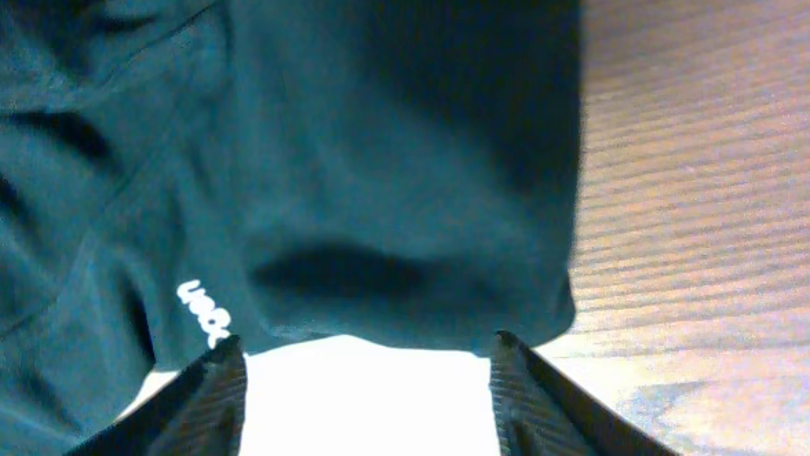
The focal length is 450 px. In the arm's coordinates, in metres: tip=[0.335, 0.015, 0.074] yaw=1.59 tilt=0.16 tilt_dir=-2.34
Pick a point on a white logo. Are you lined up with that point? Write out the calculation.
White logo: at (214, 318)
Going straight down, the gripper lands at: (388, 239)
Offset right in the picture ≈ -0.072 m
Offset up in the picture ≈ -0.040 m
Picture right, in the arm's axes = (cos(yaw), sin(yaw)) = (cos(1.59), sin(1.59)) = (-0.019, 1.000)
Picture up, in the arm's axes = (-sin(yaw), cos(yaw)) = (-1.000, -0.019)
Move = offset right · picture right + offset up · picture up = -0.072 · (-0.019, 1.000) + (-0.040) · (-1.000, -0.019) = (0.041, -0.071) m
Target = tip + move = (0.335, 0.015) + (0.041, -0.071) = (0.376, -0.056) m
Length of the move = √(0.041² + (-0.071)²) = 0.082 m
Lined up (within 0.02 m)? 0.082 ≥ 0.02, so no
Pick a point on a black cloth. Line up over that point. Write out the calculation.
Black cloth: at (254, 143)
Going straight down, the gripper lands at: (388, 239)
Offset right in the picture ≈ -0.047 m
Offset up in the picture ≈ 0.034 m
Picture right, in the arm's axes = (cos(yaw), sin(yaw)) = (cos(1.59), sin(1.59)) = (-0.019, 1.000)
Picture up, in the arm's axes = (-sin(yaw), cos(yaw)) = (-1.000, -0.019)
Move = offset right · picture right + offset up · picture up = -0.047 · (-0.019, 1.000) + 0.034 · (-1.000, -0.019) = (-0.033, -0.048) m
Target = tip + move = (0.335, 0.015) + (-0.033, -0.048) = (0.302, -0.033) m
Length of the move = √((-0.033)² + (-0.048)²) = 0.058 m
Lined up already (within 0.02 m)? 0.058 ≥ 0.02, so no
